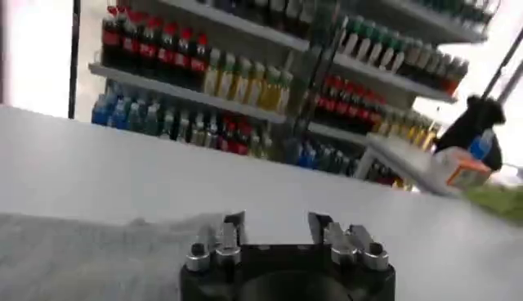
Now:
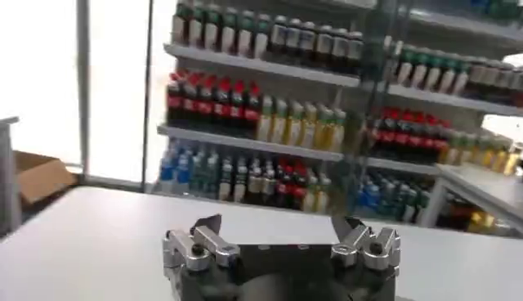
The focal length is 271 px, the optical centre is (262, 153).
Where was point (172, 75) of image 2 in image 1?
[109, 8]
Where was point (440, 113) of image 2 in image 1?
[377, 88]
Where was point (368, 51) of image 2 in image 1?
[320, 15]
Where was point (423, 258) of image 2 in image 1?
[333, 198]
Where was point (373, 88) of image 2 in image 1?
[319, 55]
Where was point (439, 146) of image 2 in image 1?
[373, 119]
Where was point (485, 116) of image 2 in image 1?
[416, 97]
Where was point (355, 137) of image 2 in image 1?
[299, 101]
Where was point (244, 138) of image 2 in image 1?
[189, 89]
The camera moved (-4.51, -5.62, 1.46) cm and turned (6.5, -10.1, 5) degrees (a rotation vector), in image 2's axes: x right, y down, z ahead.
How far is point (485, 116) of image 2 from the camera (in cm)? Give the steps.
Match in image 1: (416, 97)
Lens distortion: small
With the camera's turn undone = (416, 97) rotated by (-6.5, 10.1, -5) degrees = (478, 107)
Disparity in y = 107 − 116 = -9 px, too small to triangulate
Estimated depth ≈ 168.3 cm
